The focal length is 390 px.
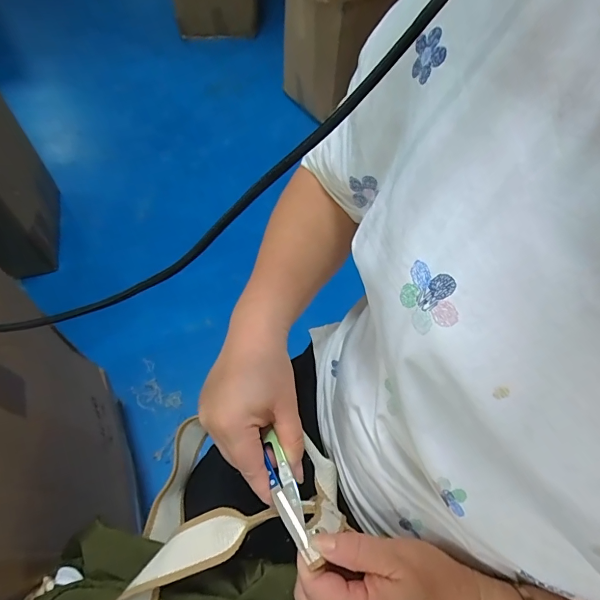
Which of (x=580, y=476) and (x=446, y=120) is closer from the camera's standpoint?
(x=580, y=476)

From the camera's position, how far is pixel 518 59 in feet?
0.583

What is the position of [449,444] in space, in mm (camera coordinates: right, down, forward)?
(89, 86, 229)

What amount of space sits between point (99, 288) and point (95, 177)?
439mm

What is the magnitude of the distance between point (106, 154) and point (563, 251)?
1627 mm

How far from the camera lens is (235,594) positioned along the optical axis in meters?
0.317

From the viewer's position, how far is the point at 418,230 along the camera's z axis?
213 millimetres

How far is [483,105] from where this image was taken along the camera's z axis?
19.0 centimetres

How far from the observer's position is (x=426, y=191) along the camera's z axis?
21.1 cm

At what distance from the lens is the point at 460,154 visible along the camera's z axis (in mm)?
199

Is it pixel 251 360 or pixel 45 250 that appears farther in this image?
pixel 45 250

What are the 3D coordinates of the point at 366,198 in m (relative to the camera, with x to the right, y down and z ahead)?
(0.053, -0.081, 0.307)

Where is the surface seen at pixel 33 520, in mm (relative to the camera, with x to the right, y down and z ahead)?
(-276, 229, 400)

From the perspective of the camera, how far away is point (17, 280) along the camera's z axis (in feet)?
3.509

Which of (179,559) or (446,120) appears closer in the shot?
(446,120)

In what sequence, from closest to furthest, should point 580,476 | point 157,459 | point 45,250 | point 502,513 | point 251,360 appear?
point 580,476
point 502,513
point 251,360
point 157,459
point 45,250

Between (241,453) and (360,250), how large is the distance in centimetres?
16.9

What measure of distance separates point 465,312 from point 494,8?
144 mm

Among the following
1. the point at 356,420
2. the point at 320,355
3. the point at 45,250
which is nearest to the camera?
the point at 356,420

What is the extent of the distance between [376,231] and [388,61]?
0.110 metres

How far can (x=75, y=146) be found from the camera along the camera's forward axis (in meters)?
1.387

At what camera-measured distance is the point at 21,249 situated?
101.9cm

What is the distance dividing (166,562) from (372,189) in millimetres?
332
